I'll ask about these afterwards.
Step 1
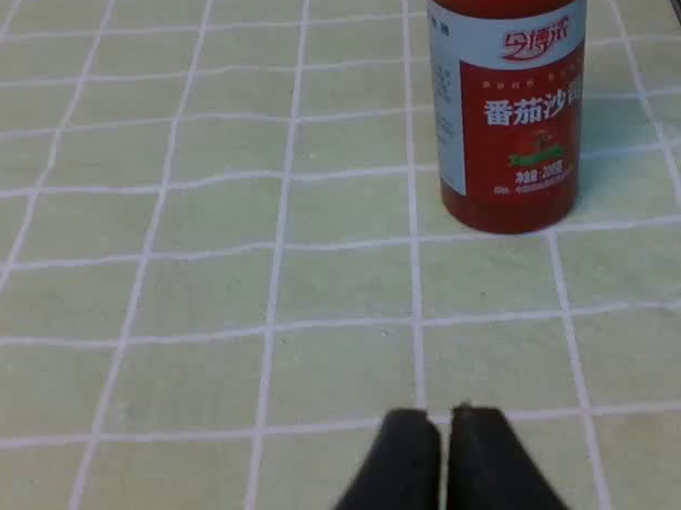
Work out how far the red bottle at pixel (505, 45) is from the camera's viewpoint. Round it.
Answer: 30 cm, roughly.
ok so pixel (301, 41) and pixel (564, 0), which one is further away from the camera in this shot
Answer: Pixel (301, 41) is further away.
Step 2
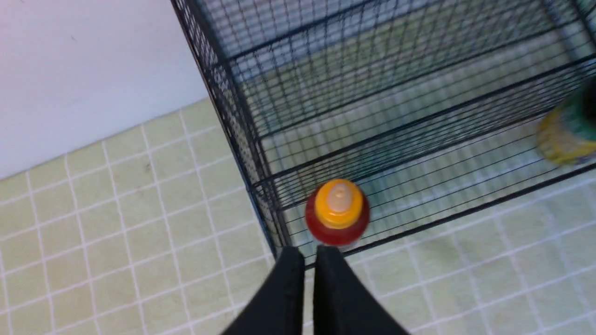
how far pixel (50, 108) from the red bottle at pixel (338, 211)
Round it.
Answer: The distance is about 31 cm.
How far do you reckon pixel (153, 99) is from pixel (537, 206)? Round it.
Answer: It comes to 42 cm.
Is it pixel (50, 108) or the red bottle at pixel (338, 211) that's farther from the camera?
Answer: Pixel (50, 108) is more distant.
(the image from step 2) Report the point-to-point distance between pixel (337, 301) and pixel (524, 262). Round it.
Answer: Around 41 cm, point to point.
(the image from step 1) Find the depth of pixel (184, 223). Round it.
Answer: It's 37 cm away.
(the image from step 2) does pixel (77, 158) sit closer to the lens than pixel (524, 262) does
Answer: no
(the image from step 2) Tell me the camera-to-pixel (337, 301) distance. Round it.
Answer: I'd estimate 8 cm.
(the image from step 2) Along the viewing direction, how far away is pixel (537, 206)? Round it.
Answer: Roughly 44 cm from the viewpoint.
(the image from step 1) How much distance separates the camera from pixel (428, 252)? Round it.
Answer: Pixel (428, 252) sits about 35 cm away.
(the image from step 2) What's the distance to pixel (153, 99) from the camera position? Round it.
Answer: Roughly 46 cm from the viewpoint.
